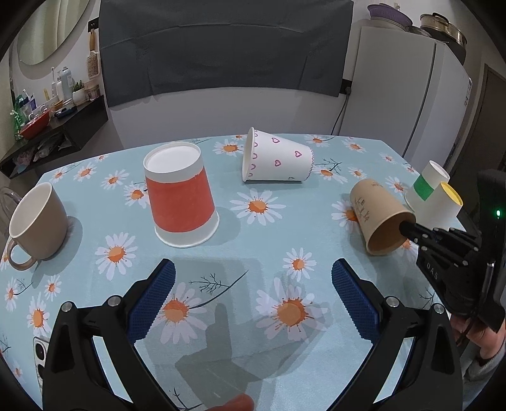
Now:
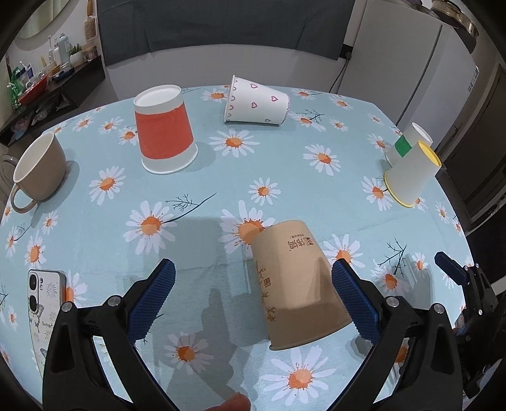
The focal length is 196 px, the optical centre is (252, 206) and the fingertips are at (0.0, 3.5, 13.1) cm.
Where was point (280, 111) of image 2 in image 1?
[305, 167]
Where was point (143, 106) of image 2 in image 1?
[157, 172]
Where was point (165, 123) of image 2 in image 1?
[184, 193]
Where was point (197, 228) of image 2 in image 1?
[231, 313]
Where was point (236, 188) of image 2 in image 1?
[269, 263]
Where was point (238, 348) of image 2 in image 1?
out of view
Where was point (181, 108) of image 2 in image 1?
[201, 175]
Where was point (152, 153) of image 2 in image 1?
[170, 225]
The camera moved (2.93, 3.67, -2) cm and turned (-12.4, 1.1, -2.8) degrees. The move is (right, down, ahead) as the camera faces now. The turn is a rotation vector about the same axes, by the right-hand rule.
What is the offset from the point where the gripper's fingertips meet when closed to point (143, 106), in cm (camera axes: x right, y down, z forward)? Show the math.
In image 1: (157, 172)
Lens distortion: too large to triangulate
Depth ≈ 15.0 cm
Right of the camera ≈ -10.6 cm
Down from the camera ≈ -9.8 cm
From the fingertips = (right, down, depth) - fingertips = (-10.6, -9.8, 15.0) - (0.0, 3.5, 13.1) = (-10.6, -13.3, 1.9) cm
Would the fingertips close on that exact spot? no
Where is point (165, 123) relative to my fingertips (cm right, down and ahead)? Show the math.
In image 1: (184, 193)
Lens distortion: too large to triangulate
Depth ≈ 17.2 cm
Right of the camera ≈ -8.8 cm
Down from the camera ≈ -8.4 cm
From the fingertips = (right, down, depth) - fingertips = (-8.8, -8.4, 17.2) - (0.0, 3.5, 13.1) = (-8.8, -11.9, 4.1) cm
Would the fingertips close on that exact spot? no
